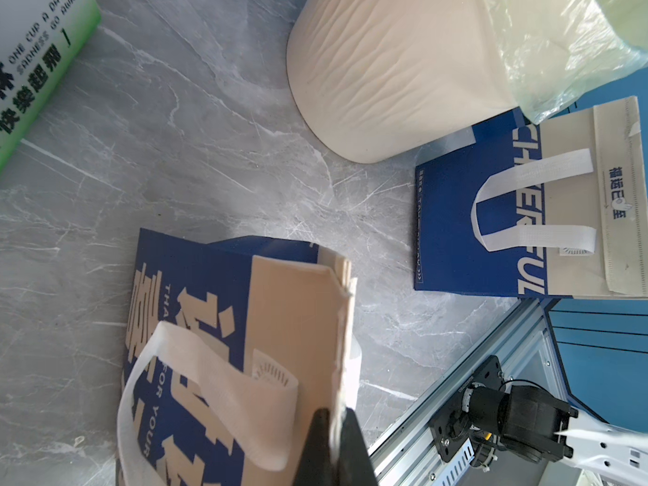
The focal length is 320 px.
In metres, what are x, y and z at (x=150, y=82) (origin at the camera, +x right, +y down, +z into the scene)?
(-0.177, -0.154, 0.335)

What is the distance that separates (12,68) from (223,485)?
0.957ft

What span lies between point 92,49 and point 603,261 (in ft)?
1.777

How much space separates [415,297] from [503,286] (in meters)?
0.143

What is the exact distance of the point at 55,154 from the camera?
289 mm

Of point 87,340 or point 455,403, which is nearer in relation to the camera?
point 87,340

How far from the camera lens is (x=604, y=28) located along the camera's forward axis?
194mm

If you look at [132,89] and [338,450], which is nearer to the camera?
[338,450]

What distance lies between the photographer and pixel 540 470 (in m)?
0.631

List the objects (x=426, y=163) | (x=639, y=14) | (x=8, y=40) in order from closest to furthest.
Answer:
(x=8, y=40)
(x=639, y=14)
(x=426, y=163)

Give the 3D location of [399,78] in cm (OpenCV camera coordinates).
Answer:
(7.1, -14.3, 29.4)

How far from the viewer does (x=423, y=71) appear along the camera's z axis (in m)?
0.275

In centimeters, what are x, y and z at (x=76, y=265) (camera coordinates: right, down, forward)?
(-21.7, 1.9, 28.8)

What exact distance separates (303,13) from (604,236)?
1.323 feet

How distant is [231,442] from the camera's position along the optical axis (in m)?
0.113

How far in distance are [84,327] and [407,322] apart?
0.396 meters

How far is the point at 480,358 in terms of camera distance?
56.8 centimetres

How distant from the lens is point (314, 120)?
412 millimetres

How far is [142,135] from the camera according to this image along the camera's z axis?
32.6 centimetres

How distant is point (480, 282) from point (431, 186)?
15.9cm

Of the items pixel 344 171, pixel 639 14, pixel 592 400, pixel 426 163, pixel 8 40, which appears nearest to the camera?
pixel 8 40

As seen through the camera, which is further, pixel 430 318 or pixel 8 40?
pixel 430 318

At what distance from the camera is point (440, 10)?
23.1 cm
